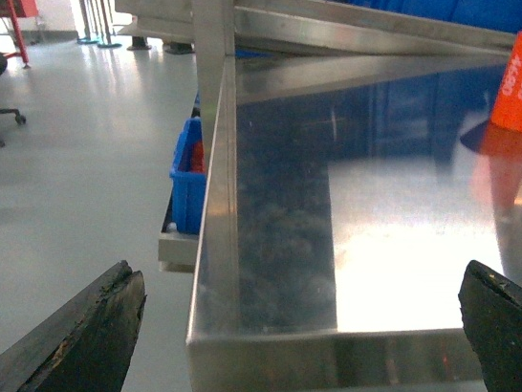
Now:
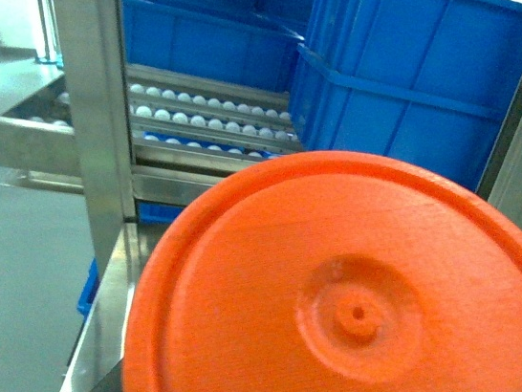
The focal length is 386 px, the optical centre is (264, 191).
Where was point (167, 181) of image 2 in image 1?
[264, 15]
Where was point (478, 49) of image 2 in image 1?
out of view
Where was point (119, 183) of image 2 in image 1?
[224, 15]
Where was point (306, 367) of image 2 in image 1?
out of view
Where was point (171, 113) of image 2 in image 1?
out of view
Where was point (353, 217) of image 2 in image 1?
out of view
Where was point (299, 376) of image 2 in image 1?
out of view
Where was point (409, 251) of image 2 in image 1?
out of view
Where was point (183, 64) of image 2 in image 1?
out of view
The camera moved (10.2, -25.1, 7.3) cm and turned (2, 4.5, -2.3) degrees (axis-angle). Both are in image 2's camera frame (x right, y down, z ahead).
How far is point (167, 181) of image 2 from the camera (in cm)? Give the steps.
Match in image 1: (264, 15)
Lens distortion: small
Without the rotation = (264, 15) rotated by (-2, -4.5, 2.3) degrees = (241, 30)
Shift in y = 30 - 181 = -151 px
Pixels from centre = 30 - 191 = -161 px
Depth = (focal length * move down - pixels from centre * move ahead) / shift = (386 * (-25.1) - (-161) * 7.3) / (-151) = (-9688.6 - (-1175.3)) / (-151) = -8513.3 / (-151) = 56.4 cm
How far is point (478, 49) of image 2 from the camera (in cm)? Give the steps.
Match in image 1: out of view, so can't triangulate
Estimated depth: about 61.3 cm
